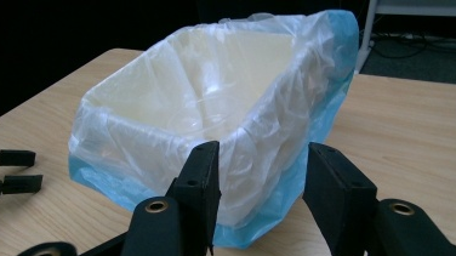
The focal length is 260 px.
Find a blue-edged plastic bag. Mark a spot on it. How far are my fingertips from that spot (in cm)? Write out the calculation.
Where the fingertips would meet: pixel (261, 160), depth ≈ 11.2 cm
Blue-edged plastic bag: pixel (240, 83), depth ≈ 28.9 cm
Ahead = object depth − fingertip depth = 28.9 − 11.2 = 17.7 cm
Right of the fingertips ≈ -0.9 cm
Down from the fingertips ≈ -7.5 cm
Total distance = √(ahead² + right² + down²) = √(17.7² + (-0.9)² + (-7.5)²) = 19.2 cm
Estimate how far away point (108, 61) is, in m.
0.63
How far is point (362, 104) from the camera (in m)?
0.37
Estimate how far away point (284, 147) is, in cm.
19.2
